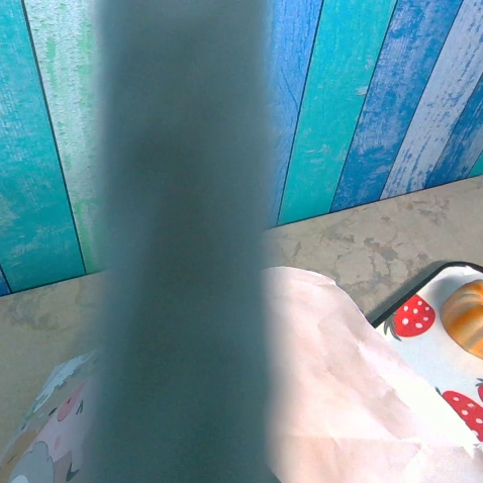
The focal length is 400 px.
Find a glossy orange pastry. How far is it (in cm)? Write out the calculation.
Location: (474, 312)
Opposite edges: (473, 282), (473, 354)
Size in the image = 354 - 282 = 72 px
Real size ≈ 7.8 cm
Distance from the camera = focal length * real size / size in the image = 400 * 7.8 / 72 = 43.3 cm
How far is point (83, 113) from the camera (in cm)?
38.6
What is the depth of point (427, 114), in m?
0.550
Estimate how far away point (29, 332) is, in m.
0.438
